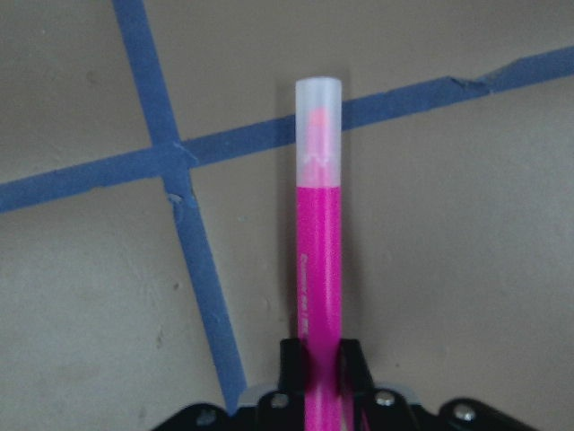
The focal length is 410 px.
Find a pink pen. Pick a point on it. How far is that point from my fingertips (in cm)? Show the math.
Where the fingertips would meet: at (320, 368), depth ≈ 16.0 cm
Pink pen: at (317, 117), depth ≈ 13.8 cm
Ahead = object depth − fingertip depth = 13.8 − 16.0 = -2.2 cm
Right of the fingertips ≈ -0.2 cm
Down from the fingertips ≈ -9.2 cm
Straight-line distance = √(ahead² + right² + down²) = √((-2.2)² + (-0.2)² + (-9.2)²) = 9.5 cm
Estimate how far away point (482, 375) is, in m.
0.167
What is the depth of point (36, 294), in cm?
15.5
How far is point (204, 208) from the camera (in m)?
0.153
